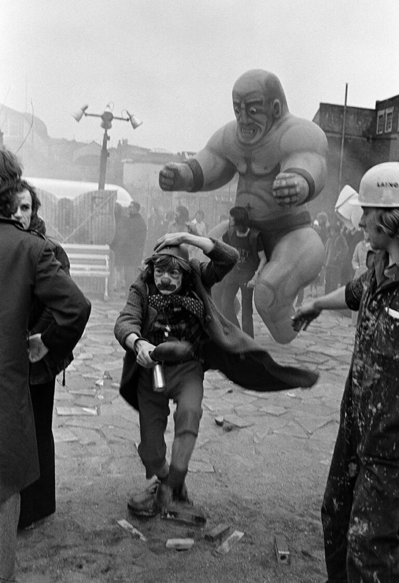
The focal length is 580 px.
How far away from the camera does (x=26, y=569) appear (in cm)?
220

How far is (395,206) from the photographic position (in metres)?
1.83

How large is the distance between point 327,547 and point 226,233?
3.46m

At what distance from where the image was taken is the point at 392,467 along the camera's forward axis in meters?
1.73

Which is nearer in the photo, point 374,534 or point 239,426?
point 374,534

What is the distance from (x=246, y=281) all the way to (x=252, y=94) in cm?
157

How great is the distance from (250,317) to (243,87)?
2.00 metres

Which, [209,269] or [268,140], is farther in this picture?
[268,140]

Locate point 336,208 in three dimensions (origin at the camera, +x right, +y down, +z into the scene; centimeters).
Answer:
(132, -80, 561)

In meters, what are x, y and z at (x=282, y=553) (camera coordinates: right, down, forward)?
(0.33, 1.05, 2.34)

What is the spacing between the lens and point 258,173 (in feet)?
15.8

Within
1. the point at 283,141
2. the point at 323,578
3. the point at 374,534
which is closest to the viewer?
the point at 374,534

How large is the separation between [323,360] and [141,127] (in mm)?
3050

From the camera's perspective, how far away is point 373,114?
6.16 metres

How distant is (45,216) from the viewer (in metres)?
9.05

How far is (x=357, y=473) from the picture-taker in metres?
1.96

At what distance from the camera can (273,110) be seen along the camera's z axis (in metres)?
4.75

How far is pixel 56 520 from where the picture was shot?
257 centimetres

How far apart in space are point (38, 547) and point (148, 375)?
0.82 meters

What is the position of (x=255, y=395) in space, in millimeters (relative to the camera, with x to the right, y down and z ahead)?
(460, 853, 4812)

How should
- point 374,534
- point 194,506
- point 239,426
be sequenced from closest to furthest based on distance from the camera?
point 374,534, point 194,506, point 239,426

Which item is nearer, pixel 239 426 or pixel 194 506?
pixel 194 506

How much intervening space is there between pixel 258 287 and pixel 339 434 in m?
3.02
